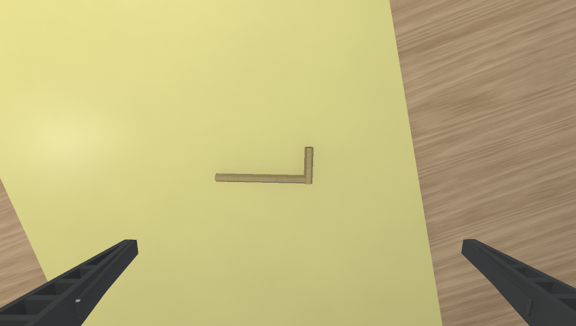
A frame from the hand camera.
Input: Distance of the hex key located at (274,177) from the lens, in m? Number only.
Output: 0.271
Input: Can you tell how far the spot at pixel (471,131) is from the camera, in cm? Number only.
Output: 26.8
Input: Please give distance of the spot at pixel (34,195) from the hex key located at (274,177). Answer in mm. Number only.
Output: 214
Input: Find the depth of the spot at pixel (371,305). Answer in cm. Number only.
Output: 30.4
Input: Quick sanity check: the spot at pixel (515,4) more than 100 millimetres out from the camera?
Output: Yes.
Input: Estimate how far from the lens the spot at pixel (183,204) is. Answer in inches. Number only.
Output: 11.2
